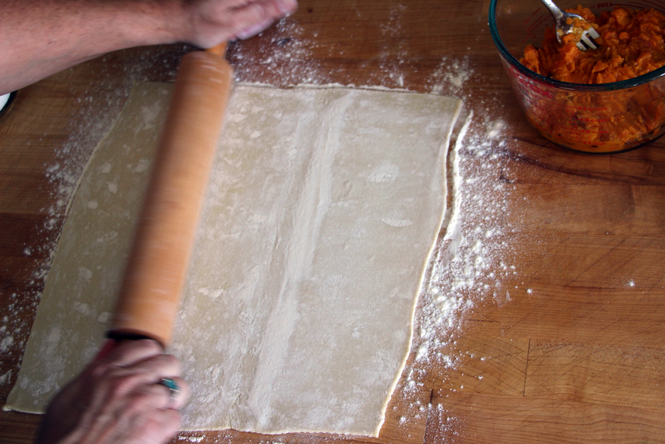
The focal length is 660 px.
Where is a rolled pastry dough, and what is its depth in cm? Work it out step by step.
Position in the image: (267, 256)
Opposite edges: (4, 406), (443, 176)
Span in pixels = √((443 − 4)² + (406 − 176)²) = 496 px
Physical span ≈ 43.6 cm
Distance = focal length × physical span / span in pixels = 660 × 43.6 / 496 = 58.0 cm
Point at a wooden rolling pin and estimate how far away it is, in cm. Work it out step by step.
Position in the image: (174, 200)
Opposite edges: (139, 336), (214, 48)
Span in pixels = √((214 − 139)² + (336 − 48)²) = 298 px
Physical span ≈ 24.5 cm
Distance = focal length × physical span / span in pixels = 660 × 24.5 / 298 = 54.3 cm
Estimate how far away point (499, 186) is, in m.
0.591
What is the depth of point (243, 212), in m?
0.603
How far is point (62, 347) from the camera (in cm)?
58.2
